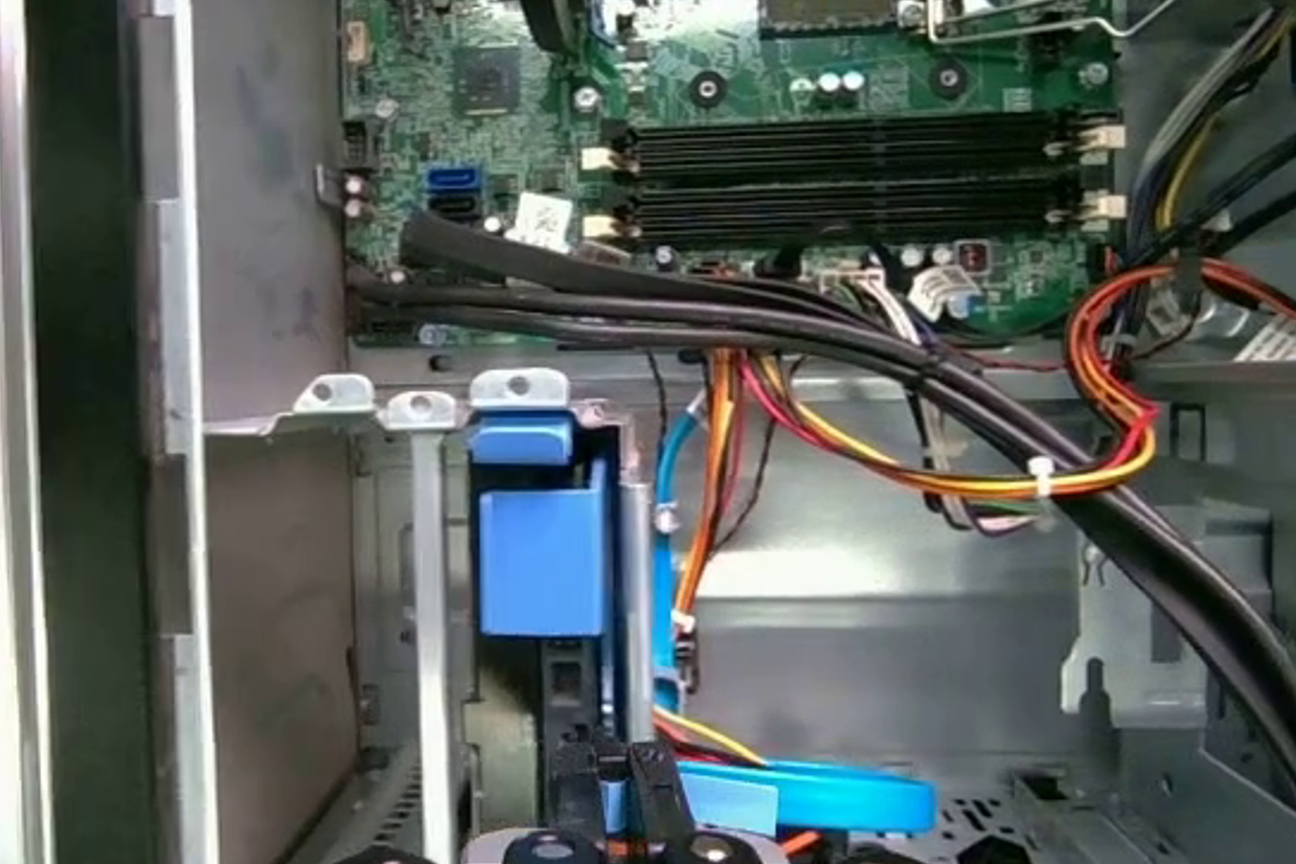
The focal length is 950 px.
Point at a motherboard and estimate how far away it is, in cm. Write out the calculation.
Position in the image: (638, 46)
Edge pixels: (344, 81), (1115, 81)
Apparent size = 1115 - 344 = 771 px
Real size ~ 24.5 cm
Depth = focal length * real size / apparent size = 950 * 24.5 / 771 = 30.2 cm
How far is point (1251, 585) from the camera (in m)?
0.295
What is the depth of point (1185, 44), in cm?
29.5
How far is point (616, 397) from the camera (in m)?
0.310
